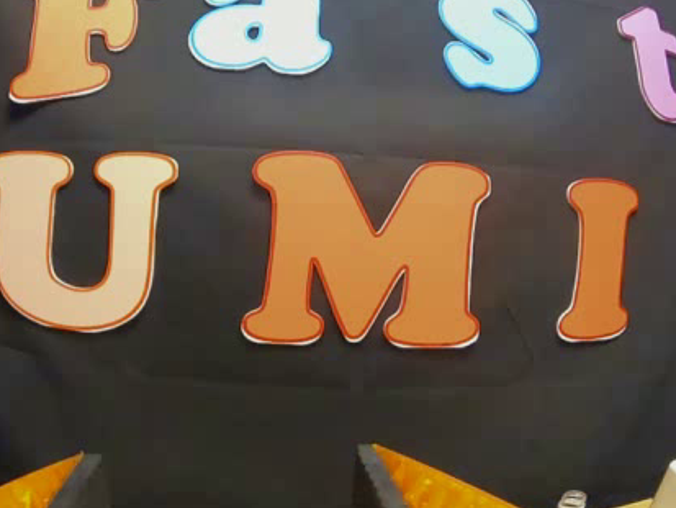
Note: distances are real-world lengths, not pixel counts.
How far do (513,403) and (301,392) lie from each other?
0.318 m

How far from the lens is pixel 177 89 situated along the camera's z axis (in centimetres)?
74.4

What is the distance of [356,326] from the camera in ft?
2.367

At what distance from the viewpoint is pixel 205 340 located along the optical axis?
2.322 ft

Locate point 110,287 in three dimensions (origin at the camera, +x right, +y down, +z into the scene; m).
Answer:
(-0.326, 0.059, 0.702)

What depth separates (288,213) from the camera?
719 millimetres

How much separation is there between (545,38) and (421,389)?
2.203 ft

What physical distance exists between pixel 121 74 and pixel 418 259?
1.859ft

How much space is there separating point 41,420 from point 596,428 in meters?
0.874

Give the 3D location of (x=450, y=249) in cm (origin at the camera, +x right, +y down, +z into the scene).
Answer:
(16.2, -0.5, 73.4)

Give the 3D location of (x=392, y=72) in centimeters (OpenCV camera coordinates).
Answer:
(9.5, -31.6, 77.4)

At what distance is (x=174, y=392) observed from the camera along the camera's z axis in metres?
0.701

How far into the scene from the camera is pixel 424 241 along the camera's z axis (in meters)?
0.732

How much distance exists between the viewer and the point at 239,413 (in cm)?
70.7

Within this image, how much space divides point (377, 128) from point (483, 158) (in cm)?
16.8

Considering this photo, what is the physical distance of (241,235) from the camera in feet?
2.360

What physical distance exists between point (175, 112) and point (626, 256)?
754 millimetres

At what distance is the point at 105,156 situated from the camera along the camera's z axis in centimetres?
72.2
